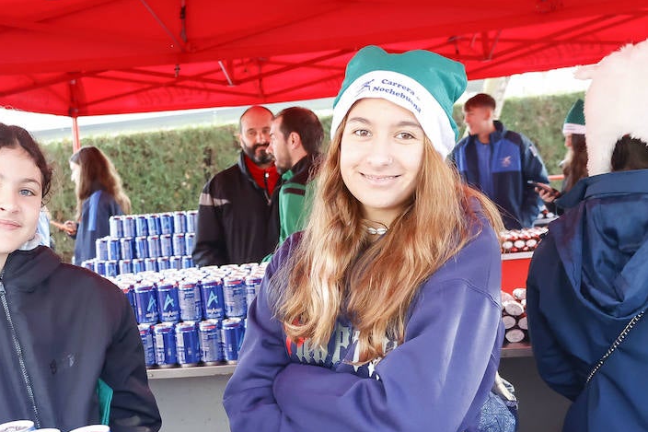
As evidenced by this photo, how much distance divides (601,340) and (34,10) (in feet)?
15.2

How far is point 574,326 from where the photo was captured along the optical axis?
2275 millimetres

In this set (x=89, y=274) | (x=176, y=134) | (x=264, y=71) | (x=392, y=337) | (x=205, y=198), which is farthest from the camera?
(x=176, y=134)

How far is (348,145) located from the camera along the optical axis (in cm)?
198

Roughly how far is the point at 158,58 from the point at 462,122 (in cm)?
775

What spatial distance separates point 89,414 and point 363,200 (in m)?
0.86

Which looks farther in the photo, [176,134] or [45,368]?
[176,134]

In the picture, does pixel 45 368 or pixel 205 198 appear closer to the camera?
pixel 45 368

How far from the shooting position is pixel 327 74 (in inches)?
377

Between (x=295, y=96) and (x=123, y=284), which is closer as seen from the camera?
(x=123, y=284)

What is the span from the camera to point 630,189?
2.15 meters

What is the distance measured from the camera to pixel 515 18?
565 centimetres

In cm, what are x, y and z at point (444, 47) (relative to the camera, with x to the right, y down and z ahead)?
(126, -177, 869)

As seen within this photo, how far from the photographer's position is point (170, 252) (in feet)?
23.1

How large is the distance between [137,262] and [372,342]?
549 centimetres

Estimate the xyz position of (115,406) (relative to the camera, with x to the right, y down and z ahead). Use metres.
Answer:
(-0.55, 0.50, 2.05)

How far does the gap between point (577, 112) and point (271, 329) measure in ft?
14.5

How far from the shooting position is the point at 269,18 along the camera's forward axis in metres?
5.78

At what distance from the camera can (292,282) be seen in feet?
6.52

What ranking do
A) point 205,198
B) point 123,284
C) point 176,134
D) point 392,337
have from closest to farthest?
1. point 392,337
2. point 123,284
3. point 205,198
4. point 176,134

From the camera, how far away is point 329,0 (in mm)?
5685

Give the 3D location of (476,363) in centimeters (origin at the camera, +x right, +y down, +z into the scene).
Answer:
(33, 32, 171)

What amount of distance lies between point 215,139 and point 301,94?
19.5 feet
